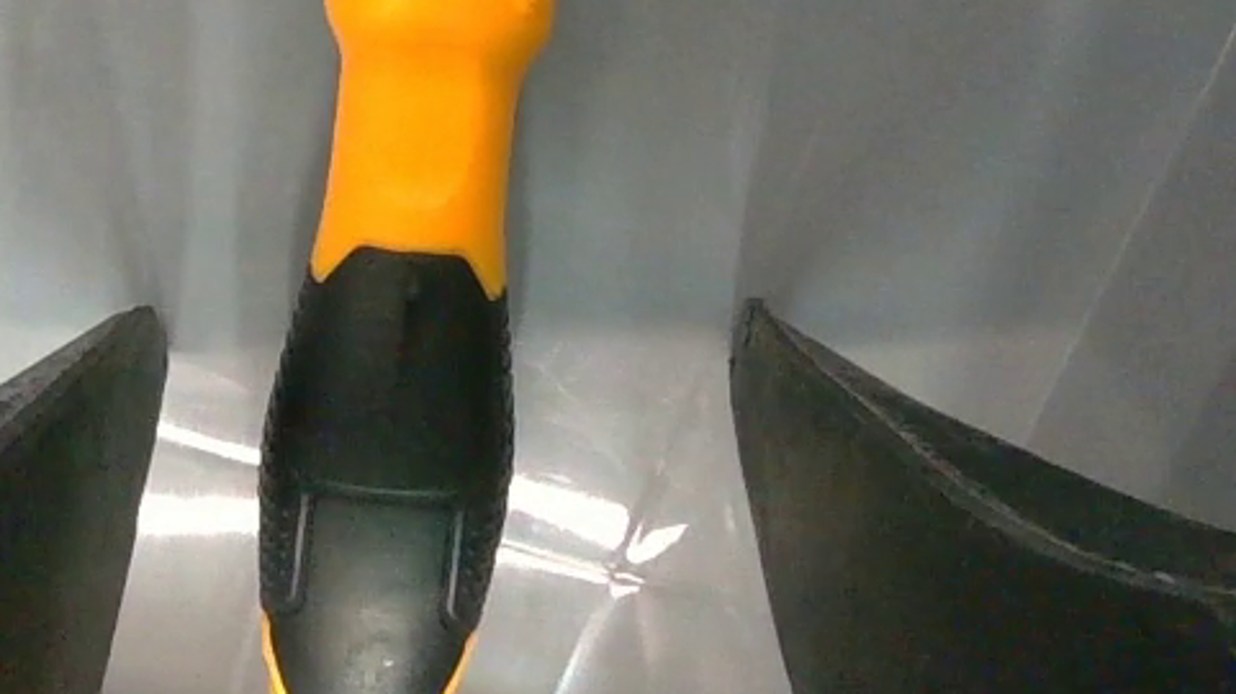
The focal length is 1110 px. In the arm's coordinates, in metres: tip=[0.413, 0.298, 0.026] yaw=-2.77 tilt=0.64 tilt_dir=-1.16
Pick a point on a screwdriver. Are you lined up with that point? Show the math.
Screwdriver: at (389, 412)
Where the gripper would land if lowered vertically: (444, 344)
Error right in the image ≈ -0.005 m
Error up in the image ≈ 0.002 m
Image right, in the arm's axes = (cos(yaw), sin(yaw)) = (cos(-2.77), sin(-2.77)) = (-0.932, -0.363)
Image up, in the arm's axes = (-sin(yaw), cos(yaw)) = (0.363, -0.932)
Move = error right · image right + error up · image up = -0.005 · (-0.932, -0.363) + 0.002 · (0.363, -0.932) = (0.005, 0.000) m
New position = tip + move = (0.413, 0.298) + (0.005, 0.000) = (0.418, 0.298) m
Distance to move = √(0.005² + 0.000²) = 0.005 m
Lined up (within 0.02 m)? 0.005 < 0.02, so yes
